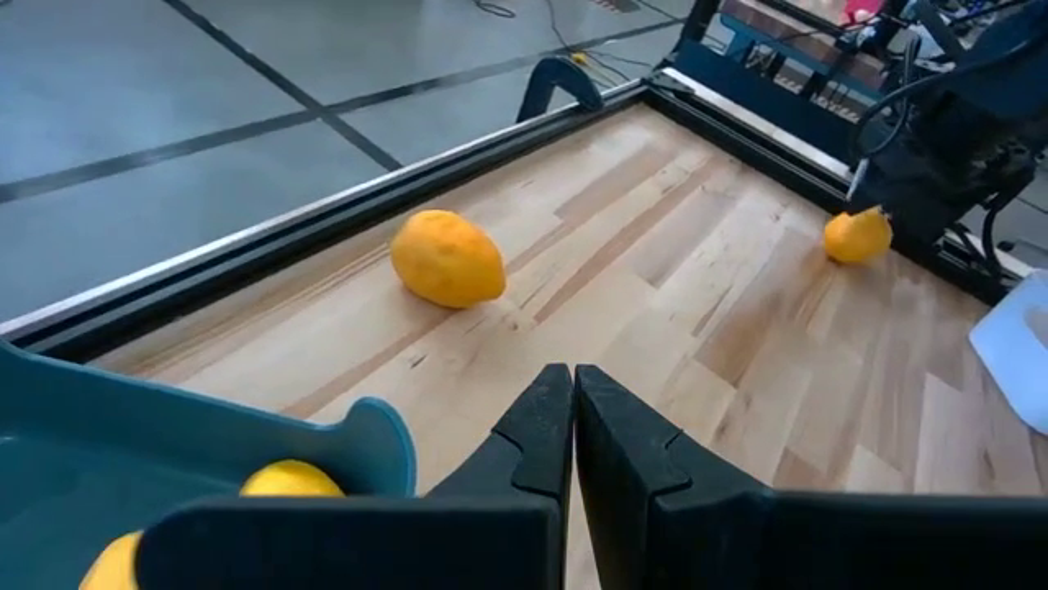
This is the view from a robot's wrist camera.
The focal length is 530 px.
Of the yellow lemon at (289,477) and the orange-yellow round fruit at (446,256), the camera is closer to the yellow lemon.
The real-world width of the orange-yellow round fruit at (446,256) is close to 70 mm.
